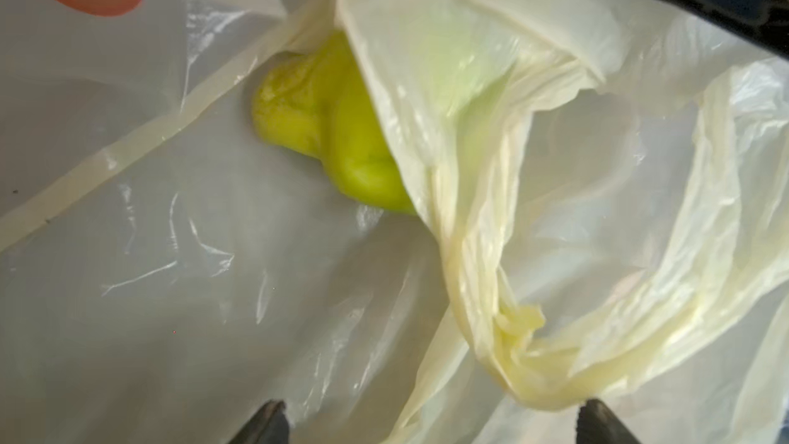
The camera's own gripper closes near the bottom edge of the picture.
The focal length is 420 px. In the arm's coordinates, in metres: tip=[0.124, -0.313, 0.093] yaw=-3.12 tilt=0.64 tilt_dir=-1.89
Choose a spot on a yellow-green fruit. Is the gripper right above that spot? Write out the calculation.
Yellow-green fruit: at (312, 108)
Going straight down, the gripper lands at: (382, 347)
Error right in the image ≈ -0.029 m
Error up in the image ≈ 0.084 m
Image right, in the arm's axes = (cos(yaw), sin(yaw)) = (cos(-3.12), sin(-3.12)) = (-1.000, -0.022)
Image up, in the arm's axes = (-sin(yaw), cos(yaw)) = (0.022, -1.000)
Move = error right · image right + error up · image up = -0.029 · (-1.000, -0.022) + 0.084 · (0.022, -1.000) = (0.031, -0.083) m
New position = tip + move = (0.124, -0.313) + (0.031, -0.083) = (0.155, -0.396) m
Length of the move = √(0.031² + (-0.083)²) = 0.089 m
Lined up (within 0.02 m)? 0.089 ≥ 0.02, so no
